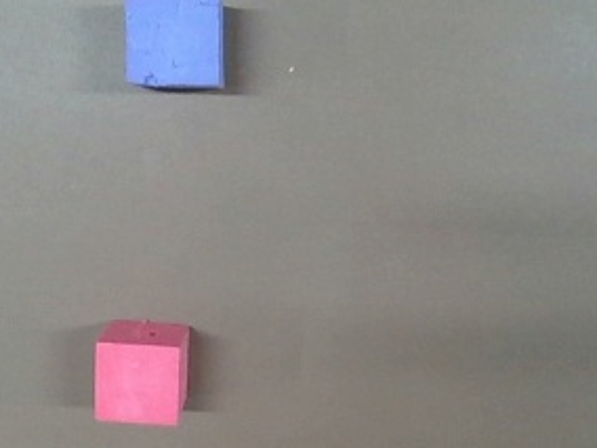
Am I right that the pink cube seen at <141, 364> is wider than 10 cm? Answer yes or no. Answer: no
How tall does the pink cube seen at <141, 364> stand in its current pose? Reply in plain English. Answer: I'd say 5.9 cm.
